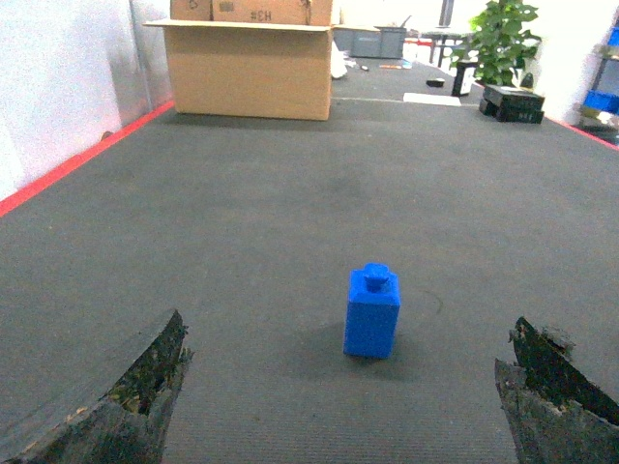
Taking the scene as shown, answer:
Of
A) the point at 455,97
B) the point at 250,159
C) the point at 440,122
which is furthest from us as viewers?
the point at 455,97

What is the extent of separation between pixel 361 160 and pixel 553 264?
0.460 metres

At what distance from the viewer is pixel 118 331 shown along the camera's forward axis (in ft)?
1.311

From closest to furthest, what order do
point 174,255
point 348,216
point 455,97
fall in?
point 174,255, point 348,216, point 455,97

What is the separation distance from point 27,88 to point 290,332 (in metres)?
0.693

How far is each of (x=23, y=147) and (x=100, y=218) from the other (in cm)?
25.4

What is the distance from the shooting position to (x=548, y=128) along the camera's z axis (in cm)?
121.8

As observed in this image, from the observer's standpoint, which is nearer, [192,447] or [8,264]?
[192,447]

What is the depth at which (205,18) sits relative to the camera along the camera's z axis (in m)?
1.081

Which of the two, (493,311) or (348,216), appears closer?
(493,311)

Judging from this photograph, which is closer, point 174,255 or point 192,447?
point 192,447

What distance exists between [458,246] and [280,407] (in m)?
0.359

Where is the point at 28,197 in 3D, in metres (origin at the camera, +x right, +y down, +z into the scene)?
(-0.502, -0.077, 0.672)

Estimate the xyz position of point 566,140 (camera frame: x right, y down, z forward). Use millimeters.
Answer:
(698, -287, 1101)

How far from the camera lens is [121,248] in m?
0.532

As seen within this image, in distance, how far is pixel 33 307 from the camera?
1.393 ft

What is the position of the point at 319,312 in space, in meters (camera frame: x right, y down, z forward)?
(0.001, 0.078, 0.434)

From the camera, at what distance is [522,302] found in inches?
18.25

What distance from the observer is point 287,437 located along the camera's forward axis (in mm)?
310

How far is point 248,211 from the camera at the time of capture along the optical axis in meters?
0.644

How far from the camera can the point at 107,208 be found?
2.092 ft

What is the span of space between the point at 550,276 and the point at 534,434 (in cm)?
49.5

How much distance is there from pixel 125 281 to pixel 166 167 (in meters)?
0.399
